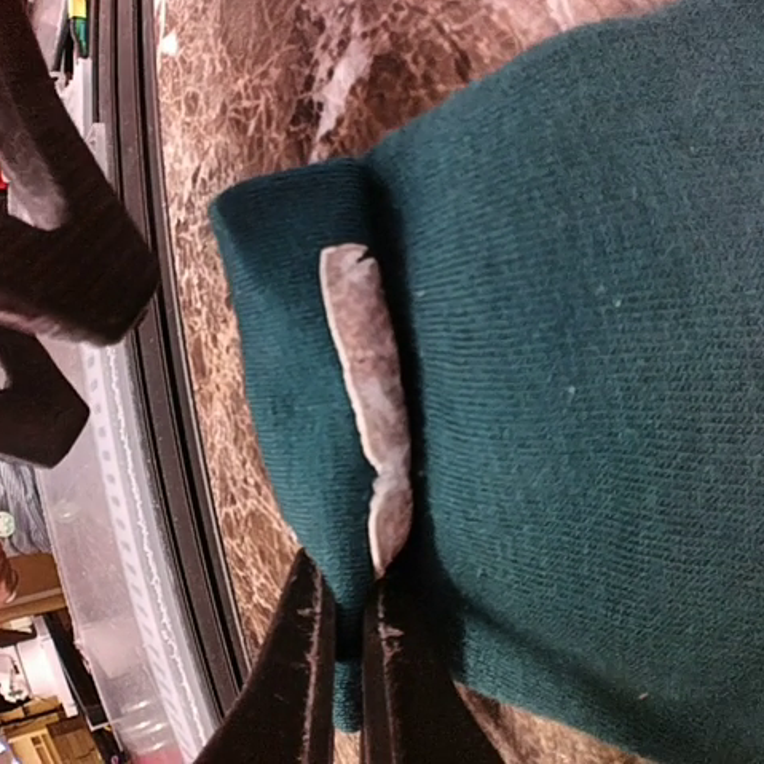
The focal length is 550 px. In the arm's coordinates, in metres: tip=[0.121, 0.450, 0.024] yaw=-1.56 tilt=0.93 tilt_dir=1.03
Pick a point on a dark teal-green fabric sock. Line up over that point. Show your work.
Dark teal-green fabric sock: pixel (618, 236)
Where the gripper would land: (371, 568)
Error right in the image ≈ 0.037 m
Error up in the image ≈ 0.049 m
Image right, in the arm's axes = (cos(yaw), sin(yaw)) = (cos(-1.56), sin(-1.56)) = (0.011, -1.000)
Image up, in the arm's axes = (-sin(yaw), cos(yaw)) = (1.000, 0.011)
Move = error right · image right + error up · image up = 0.037 · (0.011, -1.000) + 0.049 · (1.000, 0.011) = (0.049, -0.036) m
New position = tip + move = (0.121, 0.450) + (0.049, -0.036) = (0.170, 0.414) m
Length of the move = √(0.049² + (-0.036)²) = 0.061 m
Lined up already (within 0.02 m)? 0.061 ≥ 0.02, so no
